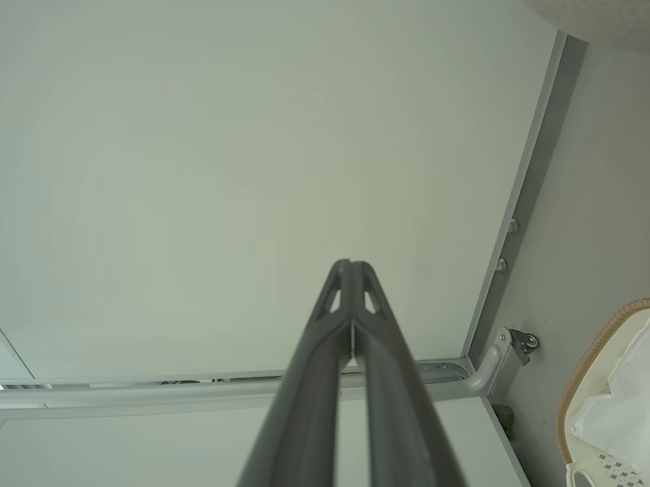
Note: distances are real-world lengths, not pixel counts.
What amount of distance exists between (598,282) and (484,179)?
10.64 inches

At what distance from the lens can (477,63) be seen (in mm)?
543

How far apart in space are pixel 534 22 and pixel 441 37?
6.16 inches

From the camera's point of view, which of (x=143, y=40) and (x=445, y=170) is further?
(x=445, y=170)

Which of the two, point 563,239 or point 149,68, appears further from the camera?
point 563,239

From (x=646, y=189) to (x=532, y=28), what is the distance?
313mm

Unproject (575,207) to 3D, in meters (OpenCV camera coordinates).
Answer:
(0.467, -0.066, 0.587)

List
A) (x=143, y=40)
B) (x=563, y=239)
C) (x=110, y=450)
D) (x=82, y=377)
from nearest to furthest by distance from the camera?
(x=143, y=40) → (x=563, y=239) → (x=110, y=450) → (x=82, y=377)

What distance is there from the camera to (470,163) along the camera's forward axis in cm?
63.3

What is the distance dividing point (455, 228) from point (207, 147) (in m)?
0.523

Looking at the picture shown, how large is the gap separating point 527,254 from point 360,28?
59.1 centimetres

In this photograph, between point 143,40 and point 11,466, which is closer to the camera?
point 143,40

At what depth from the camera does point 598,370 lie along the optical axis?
397mm

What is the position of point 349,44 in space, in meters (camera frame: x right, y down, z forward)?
(0.039, -0.320, 0.528)

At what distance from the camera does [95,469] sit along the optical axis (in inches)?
25.86

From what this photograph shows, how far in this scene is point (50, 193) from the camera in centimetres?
61.1

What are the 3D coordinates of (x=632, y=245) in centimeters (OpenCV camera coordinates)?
(47.3, 0.3, 47.6)

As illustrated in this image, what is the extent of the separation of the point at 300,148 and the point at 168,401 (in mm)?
655

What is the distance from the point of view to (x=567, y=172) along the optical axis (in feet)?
1.997

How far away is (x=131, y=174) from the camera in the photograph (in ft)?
1.995

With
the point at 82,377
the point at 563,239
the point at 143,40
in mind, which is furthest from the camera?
the point at 82,377

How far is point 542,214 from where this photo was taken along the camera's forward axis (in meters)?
0.681

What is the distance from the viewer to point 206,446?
69.9 centimetres
